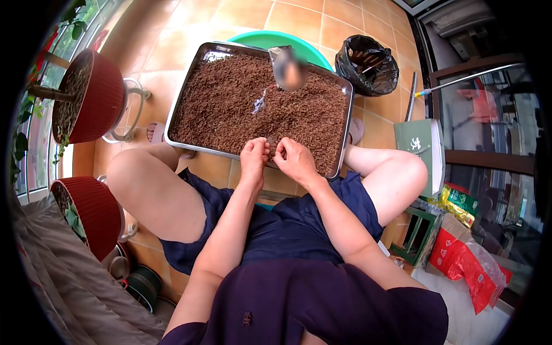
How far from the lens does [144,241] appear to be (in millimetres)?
667

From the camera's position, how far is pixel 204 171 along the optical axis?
696 mm

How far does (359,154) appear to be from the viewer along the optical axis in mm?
549

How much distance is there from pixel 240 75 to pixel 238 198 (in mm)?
391

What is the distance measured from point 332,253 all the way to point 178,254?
0.334m

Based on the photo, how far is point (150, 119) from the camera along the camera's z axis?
2.031 feet

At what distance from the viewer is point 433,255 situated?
1.988ft

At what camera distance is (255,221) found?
1.415 feet

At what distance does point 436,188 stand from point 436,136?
287mm

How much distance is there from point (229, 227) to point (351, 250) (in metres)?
0.273

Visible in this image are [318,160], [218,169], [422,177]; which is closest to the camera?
[422,177]

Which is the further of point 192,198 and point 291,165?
point 291,165

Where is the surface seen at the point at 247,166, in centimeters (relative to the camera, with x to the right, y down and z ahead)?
(-7.1, -2.5, 40.6)

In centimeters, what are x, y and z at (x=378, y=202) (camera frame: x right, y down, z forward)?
(25.0, 6.4, 38.5)

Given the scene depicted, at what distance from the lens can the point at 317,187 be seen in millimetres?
398

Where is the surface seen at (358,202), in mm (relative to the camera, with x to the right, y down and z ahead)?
(205, 66, 417)

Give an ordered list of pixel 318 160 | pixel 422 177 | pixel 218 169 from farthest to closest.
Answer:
1. pixel 218 169
2. pixel 318 160
3. pixel 422 177

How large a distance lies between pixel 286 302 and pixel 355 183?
345 millimetres

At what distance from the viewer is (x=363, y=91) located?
0.567 m

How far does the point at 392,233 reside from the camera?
32.89 inches

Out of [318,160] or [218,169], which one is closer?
[318,160]

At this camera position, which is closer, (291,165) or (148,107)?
(291,165)

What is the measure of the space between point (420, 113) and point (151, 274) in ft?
6.478
